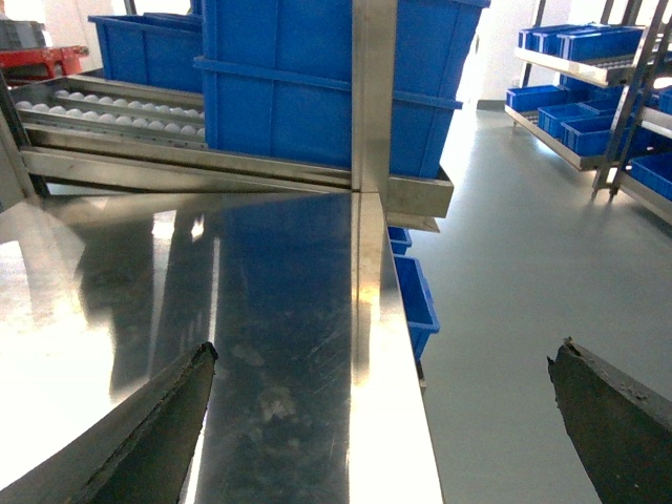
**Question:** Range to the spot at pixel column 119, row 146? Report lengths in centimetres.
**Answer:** 76.7 centimetres.

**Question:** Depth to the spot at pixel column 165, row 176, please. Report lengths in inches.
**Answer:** 29.9 inches.

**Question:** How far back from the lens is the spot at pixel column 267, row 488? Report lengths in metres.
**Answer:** 0.286 metres.

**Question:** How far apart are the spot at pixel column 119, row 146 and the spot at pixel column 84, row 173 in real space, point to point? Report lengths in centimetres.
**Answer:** 7.7 centimetres.

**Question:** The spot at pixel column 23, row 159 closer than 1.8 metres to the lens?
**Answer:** Yes.

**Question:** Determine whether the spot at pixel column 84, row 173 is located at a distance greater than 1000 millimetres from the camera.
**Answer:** No.

